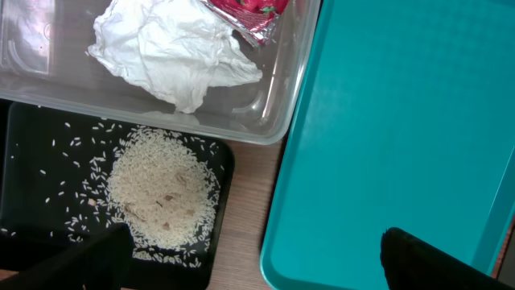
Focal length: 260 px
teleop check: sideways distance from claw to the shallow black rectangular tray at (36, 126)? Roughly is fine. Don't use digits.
ten inches left
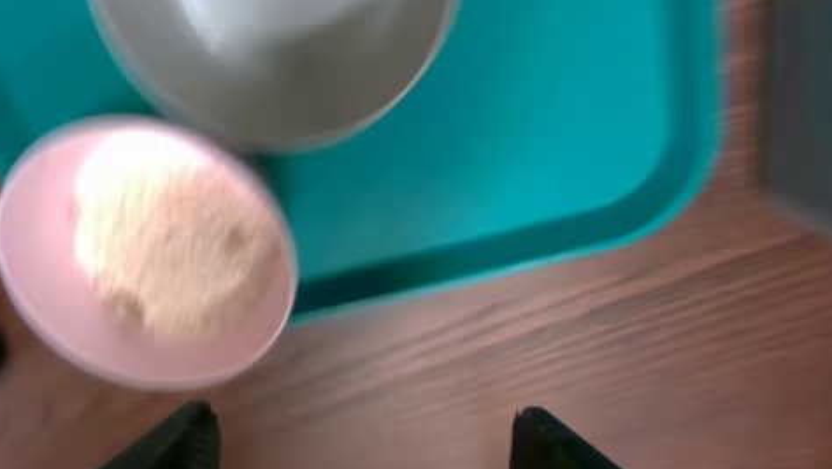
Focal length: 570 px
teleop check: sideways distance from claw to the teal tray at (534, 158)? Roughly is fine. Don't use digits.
three inches right
